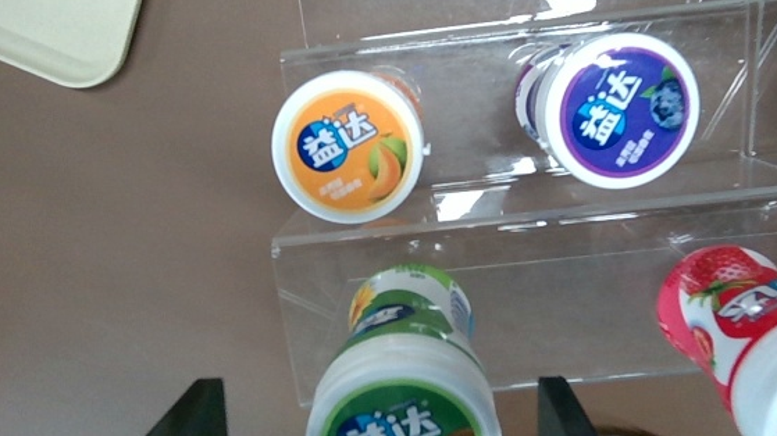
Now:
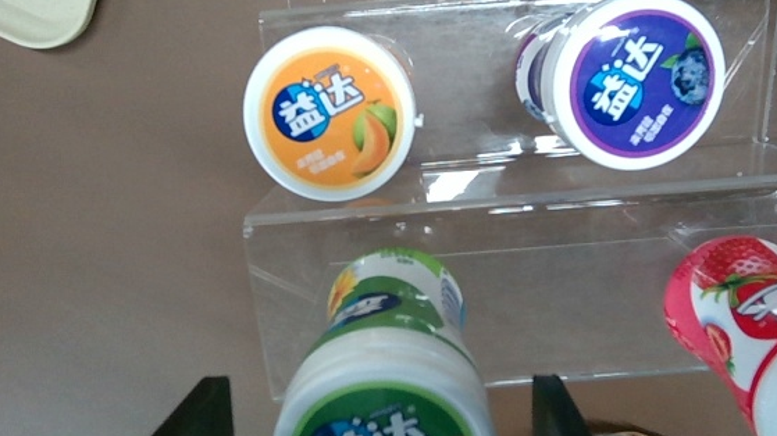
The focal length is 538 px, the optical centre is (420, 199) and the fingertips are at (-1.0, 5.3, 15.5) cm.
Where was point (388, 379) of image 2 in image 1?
[404, 377]
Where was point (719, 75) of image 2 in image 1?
[694, 102]
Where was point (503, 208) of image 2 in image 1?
[508, 225]
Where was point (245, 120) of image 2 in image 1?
[273, 153]
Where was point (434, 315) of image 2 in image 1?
[444, 323]
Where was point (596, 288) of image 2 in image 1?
[594, 296]
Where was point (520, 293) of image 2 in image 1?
[524, 302]
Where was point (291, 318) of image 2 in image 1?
[315, 330]
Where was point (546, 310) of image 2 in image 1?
[549, 317]
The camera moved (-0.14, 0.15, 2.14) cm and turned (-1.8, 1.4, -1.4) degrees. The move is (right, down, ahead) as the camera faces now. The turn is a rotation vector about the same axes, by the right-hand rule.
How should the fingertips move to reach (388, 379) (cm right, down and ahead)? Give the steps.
In image 1: (404, 377)
Lens distortion: small
With the camera's turn undone = (404, 377) rotated by (1.8, -1.4, 1.4) degrees = (387, 358)
Disparity in y = 358 − 379 = -21 px
Pixels from centre = 358 − 199 = 159 px
Depth = (focal length × move down − pixels from centre × move ahead) ÷ disparity = (538 × 0.15 − 159 × 2.14) ÷ (-21) = (80.7 − 340.26) ÷ (-21) = -259.56 ÷ (-21) = 12.4 cm
Right of the camera = (x − centre x) × depth ÷ focal length = (388 − 420) × 12.4 ÷ 538 = -0.7 cm
Down from the camera = (y − centre y) × depth ÷ focal length = (379 − 199) × 12.4 ÷ 538 = 4.1 cm
Offset = (right, down, depth) − fingertips = (-0.7, 4.1, 12.4) − (-1.0, 5.3, 15.5) = (0.3, -1.2, -3.1) cm
Is that point where the fingertips would close? maybe
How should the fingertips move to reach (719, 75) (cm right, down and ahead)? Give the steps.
In image 1: (694, 102)
Lens distortion: small
With the camera's turn undone = (694, 102) rotated by (1.8, -1.4, 1.4) degrees = (682, 92)
Disparity in x = 682 − 719 = -37 px
Pixels from centre = 682 − 420 = 262 px
Depth = (focal length × move right − pixels from centre × move ahead) ÷ disparity = (538 × (-0.14) − 262 × 2.14) ÷ (-37) = (-75.32 − 560.68) ÷ (-37) = -636 ÷ (-37) = 17.2 cm
Right of the camera = (x − centre x) × depth ÷ focal length = (719 − 420) × 17.2 ÷ 538 = 9.6 cm
Down from the camera = (y − centre y) × depth ÷ focal length = (75 − 199) × 17.2 ÷ 538 = -4.0 cm
Offset = (right, down, depth) − fingertips = (9.6, -4.0, 17.2) − (-1.0, 5.3, 15.5) = (10.6, -9.3, 1.7) cm
Is that point where the fingertips would close? no
